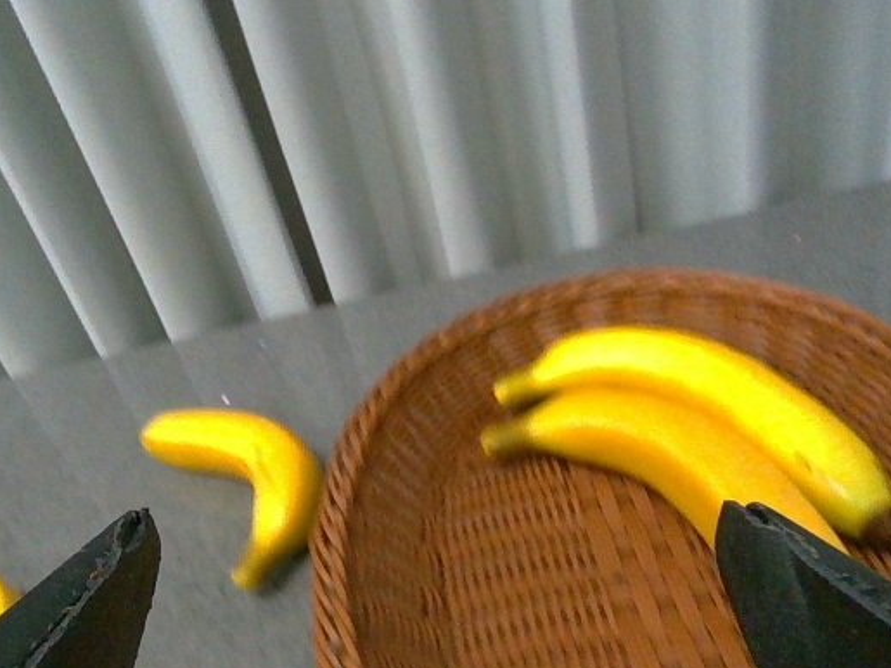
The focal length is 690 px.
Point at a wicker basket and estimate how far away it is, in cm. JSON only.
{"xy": [525, 615], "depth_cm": 28.3}
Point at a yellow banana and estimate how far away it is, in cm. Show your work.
Location: (644, 436)
Opposite edges: (534, 407), (833, 532)
Apparent span = √((833 − 534)² + (532 − 407)²) = 324 px
Real span ≈ 13.7 cm
Depth = focal length × real span / apparent span = 690 × 13.7 / 324 = 29.2 cm
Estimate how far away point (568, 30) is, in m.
0.527
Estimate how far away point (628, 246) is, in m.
0.567
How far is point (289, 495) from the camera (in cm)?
36.4
